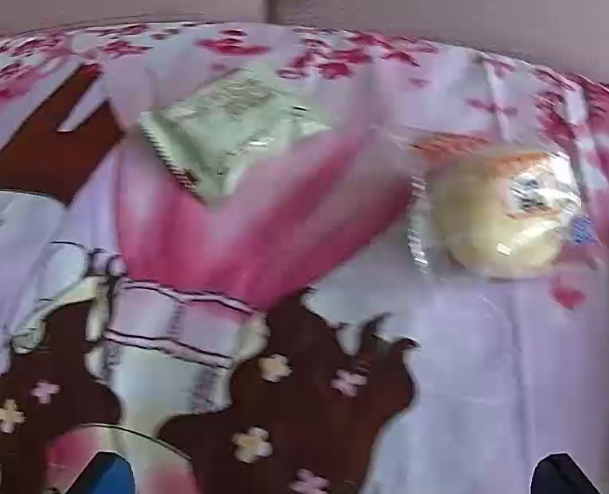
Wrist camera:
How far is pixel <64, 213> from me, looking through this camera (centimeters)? 21.2
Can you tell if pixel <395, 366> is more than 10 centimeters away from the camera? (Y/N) Y
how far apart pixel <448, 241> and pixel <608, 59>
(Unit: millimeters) 261
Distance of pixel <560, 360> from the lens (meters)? 0.178
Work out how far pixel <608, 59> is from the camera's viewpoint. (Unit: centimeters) 30.4
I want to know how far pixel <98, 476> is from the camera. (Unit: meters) 0.090
